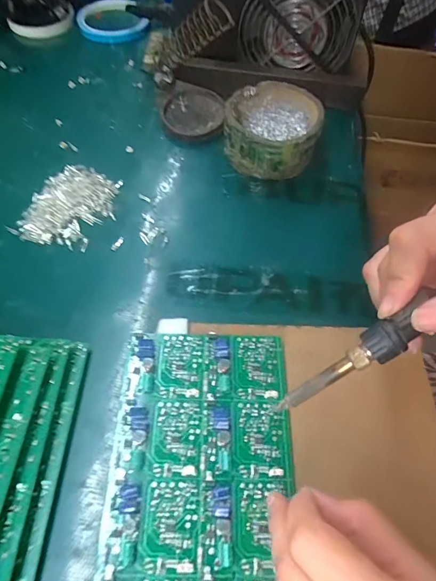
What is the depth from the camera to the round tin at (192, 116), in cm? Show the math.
Edges: (161, 113), (224, 113)
Actual span parallel to the image plane ≈ 6.6 cm
Span in the image = 224 - 161 = 63 px
Focal length ≈ 380 px
Depth = focal length * actual span / span in the image = 380 * 6.6 / 63 = 39.8 cm
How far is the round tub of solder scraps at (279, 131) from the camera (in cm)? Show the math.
Edges: (223, 130), (321, 130)
Actual span parallel to the image plane ≈ 9.4 cm
Span in the image = 321 - 223 = 98 px
Depth = focal length * actual span / span in the image = 380 * 9.4 / 98 = 36.4 cm
